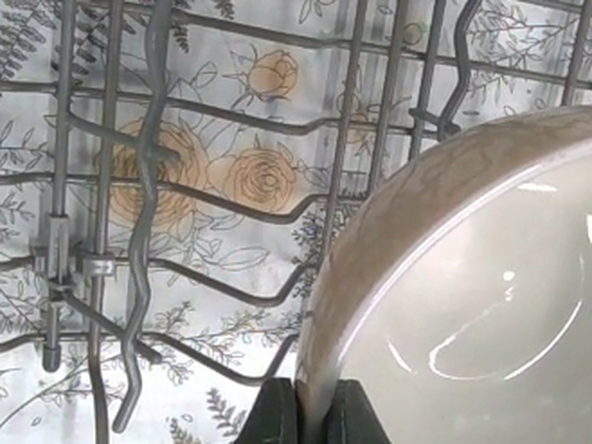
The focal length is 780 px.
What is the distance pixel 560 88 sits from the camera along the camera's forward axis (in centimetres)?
33.3

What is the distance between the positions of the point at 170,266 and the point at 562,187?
0.158 m

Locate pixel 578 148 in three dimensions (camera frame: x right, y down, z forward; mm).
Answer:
(44, -11, 120)

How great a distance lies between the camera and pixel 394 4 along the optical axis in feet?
0.971

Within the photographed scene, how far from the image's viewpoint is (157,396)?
0.305 m

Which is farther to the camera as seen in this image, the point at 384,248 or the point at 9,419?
the point at 9,419

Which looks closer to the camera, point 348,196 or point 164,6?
point 164,6

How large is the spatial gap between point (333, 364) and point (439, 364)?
0.069 meters

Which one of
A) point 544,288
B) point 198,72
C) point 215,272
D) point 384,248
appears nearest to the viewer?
point 384,248

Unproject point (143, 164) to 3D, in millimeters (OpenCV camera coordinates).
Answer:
(-48, -18, 250)

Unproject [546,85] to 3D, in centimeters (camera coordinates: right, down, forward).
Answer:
(10.7, -5.8, 33.0)

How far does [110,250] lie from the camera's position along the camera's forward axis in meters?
0.283

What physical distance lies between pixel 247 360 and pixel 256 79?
0.112 metres

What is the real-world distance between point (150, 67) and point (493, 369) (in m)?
0.145

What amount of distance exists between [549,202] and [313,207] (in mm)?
148

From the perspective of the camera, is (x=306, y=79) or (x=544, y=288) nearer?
(x=544, y=288)

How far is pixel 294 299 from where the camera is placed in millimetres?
315

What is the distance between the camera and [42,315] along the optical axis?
0.922ft

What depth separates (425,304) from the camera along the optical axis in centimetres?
17.6

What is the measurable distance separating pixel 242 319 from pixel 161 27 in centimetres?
11.6

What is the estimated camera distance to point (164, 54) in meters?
0.259

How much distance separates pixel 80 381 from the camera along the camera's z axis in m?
0.293

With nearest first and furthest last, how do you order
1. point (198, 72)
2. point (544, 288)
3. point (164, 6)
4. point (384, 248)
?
1. point (384, 248)
2. point (544, 288)
3. point (164, 6)
4. point (198, 72)
